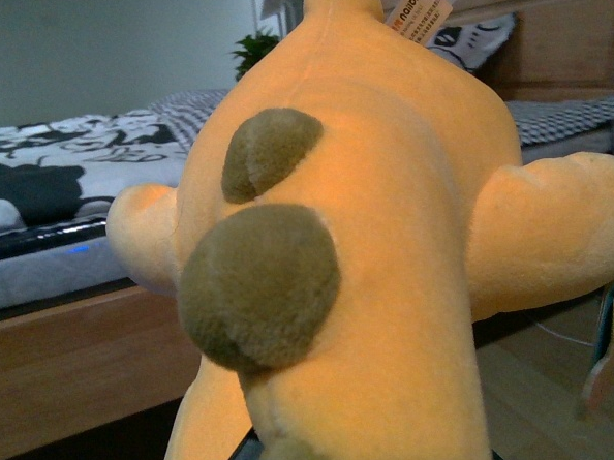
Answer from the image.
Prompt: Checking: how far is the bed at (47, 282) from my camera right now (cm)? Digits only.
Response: 43.4

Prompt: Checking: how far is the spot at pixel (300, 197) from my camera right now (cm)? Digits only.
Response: 6.8

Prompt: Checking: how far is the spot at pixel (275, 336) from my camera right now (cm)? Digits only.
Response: 5.6

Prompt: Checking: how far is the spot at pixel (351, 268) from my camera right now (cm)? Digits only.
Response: 6.3

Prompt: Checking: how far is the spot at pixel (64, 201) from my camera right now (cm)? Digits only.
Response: 44.8

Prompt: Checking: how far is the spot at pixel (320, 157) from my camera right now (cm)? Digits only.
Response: 7.2

